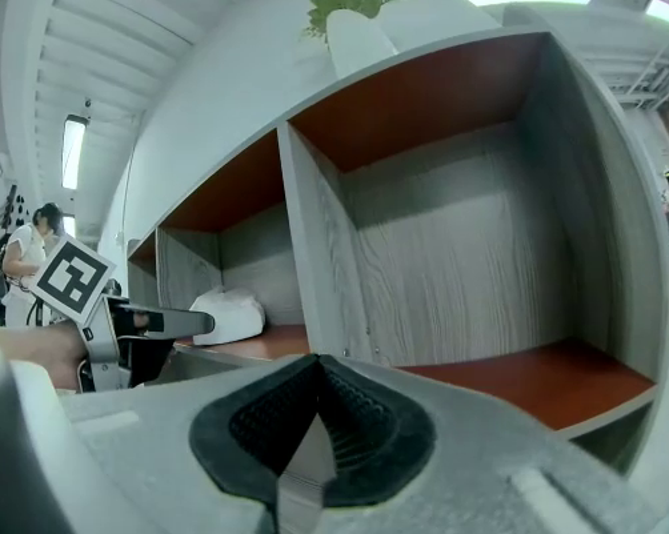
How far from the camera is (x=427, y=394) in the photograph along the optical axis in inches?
2.62

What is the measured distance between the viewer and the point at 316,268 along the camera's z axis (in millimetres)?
148

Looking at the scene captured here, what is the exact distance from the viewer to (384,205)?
0.243 m

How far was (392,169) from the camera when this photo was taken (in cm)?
23.6

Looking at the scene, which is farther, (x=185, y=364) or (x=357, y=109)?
(x=185, y=364)

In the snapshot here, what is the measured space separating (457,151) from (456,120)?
0.039m

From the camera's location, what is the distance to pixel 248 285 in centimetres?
35.2

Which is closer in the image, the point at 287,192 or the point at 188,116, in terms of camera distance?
the point at 287,192

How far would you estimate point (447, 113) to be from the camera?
0.160 meters

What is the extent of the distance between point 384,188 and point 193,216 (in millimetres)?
301

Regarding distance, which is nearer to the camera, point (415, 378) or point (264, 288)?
point (415, 378)

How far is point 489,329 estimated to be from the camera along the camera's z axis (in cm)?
19.1

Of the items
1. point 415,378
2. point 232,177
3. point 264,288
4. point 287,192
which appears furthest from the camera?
point 264,288

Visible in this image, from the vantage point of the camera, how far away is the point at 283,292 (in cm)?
31.5

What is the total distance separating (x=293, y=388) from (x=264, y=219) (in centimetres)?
30.4

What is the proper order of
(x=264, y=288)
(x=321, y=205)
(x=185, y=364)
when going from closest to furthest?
(x=321, y=205), (x=264, y=288), (x=185, y=364)

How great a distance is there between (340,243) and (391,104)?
139mm

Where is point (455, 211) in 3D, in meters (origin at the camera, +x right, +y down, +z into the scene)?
(0.138, -0.063, 0.207)

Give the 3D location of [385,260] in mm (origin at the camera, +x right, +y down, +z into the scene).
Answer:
(63, -8, 244)

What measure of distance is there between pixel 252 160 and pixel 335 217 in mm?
110

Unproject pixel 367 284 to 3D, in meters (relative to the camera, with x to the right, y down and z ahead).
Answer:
(0.041, 0.022, 0.250)

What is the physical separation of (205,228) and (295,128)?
0.965 ft

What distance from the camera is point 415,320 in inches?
9.01
